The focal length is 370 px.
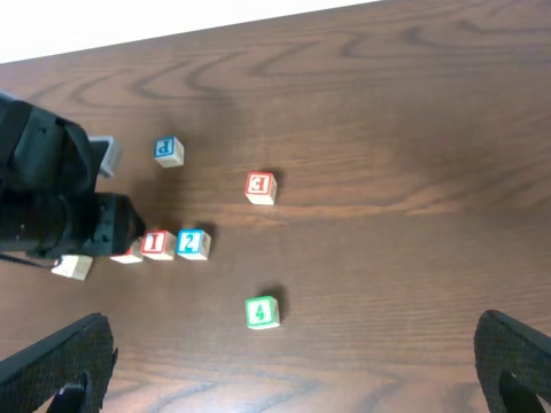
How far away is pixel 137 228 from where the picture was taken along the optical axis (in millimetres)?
450

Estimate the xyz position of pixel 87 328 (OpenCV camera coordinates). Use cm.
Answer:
(-4.3, 2.8, 8.6)

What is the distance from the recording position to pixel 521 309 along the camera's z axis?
0.373 metres

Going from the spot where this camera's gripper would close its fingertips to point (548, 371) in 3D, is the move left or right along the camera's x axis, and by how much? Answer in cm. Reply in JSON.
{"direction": "right", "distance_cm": 4.8}

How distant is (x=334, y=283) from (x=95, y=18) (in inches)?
22.70

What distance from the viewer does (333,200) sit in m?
0.462

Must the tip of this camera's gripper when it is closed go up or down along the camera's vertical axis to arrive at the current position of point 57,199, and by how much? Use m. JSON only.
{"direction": "up", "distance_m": 0.041}

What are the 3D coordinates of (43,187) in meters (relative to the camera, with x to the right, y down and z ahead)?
(-0.197, -0.016, 0.321)

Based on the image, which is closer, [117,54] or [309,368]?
[309,368]

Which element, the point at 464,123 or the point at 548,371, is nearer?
the point at 548,371

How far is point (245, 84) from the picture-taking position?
559mm

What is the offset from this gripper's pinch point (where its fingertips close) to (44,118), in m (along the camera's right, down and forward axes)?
(-0.186, -0.104, 0.204)

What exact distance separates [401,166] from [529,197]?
146 mm

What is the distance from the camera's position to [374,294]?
0.411 metres

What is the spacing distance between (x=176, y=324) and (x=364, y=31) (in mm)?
484

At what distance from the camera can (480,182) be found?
0.429m

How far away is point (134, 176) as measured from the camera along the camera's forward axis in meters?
0.540

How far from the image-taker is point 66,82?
644 millimetres

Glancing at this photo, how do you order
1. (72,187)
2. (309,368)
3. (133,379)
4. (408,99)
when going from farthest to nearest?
(408,99)
(133,379)
(309,368)
(72,187)

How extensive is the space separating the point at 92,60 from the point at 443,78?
572 mm

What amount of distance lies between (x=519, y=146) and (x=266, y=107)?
0.329 m

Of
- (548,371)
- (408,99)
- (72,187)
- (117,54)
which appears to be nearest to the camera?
(548,371)

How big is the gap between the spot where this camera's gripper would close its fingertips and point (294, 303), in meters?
0.341

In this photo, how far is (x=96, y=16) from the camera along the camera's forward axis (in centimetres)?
61.7

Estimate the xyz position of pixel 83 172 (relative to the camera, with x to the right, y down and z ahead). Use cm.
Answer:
(-18.6, -3.3, 36.5)

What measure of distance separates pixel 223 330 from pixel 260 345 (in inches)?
1.86

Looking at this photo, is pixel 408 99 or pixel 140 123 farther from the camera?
pixel 140 123
